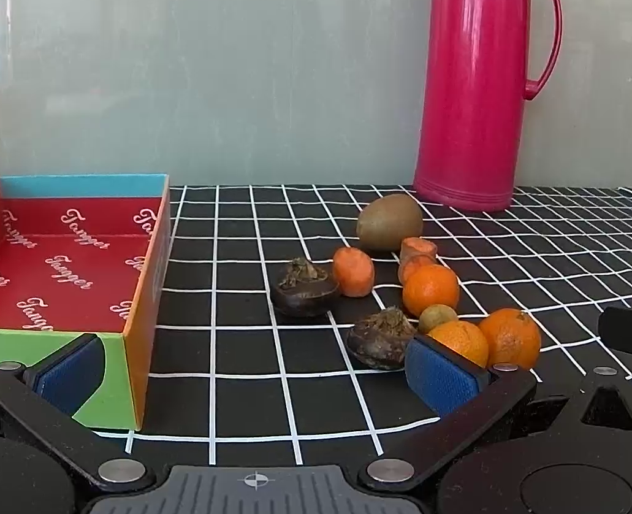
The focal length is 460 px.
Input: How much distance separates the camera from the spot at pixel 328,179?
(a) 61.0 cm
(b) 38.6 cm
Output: a
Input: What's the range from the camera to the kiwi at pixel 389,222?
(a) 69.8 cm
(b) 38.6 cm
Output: b
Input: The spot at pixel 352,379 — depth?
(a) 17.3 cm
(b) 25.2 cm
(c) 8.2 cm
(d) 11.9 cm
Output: b
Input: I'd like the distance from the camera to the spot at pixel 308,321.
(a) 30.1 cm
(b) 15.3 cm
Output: a
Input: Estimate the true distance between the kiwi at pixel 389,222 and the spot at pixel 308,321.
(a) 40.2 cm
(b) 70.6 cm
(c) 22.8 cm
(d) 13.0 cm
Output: d
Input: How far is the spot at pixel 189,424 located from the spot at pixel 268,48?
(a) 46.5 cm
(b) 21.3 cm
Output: a
